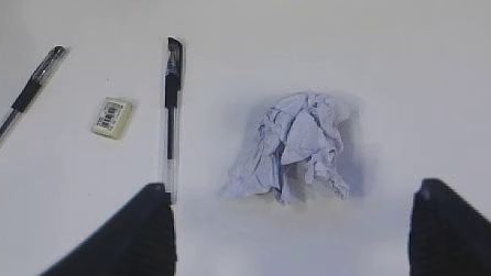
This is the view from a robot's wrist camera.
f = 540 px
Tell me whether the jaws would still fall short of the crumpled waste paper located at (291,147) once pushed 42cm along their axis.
No
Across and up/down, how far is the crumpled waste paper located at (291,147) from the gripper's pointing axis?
Right by 0.6cm; down by 12.9cm
